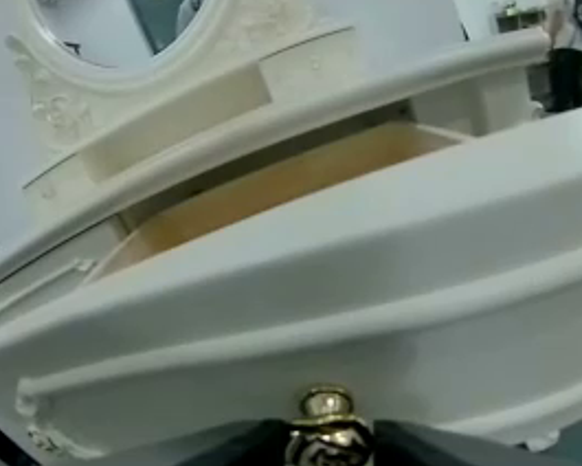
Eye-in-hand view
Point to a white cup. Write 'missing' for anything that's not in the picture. missing
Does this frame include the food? no
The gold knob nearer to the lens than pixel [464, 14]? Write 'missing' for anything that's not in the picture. yes
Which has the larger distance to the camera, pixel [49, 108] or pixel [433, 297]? pixel [49, 108]
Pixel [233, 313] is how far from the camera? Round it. roughly 10 cm
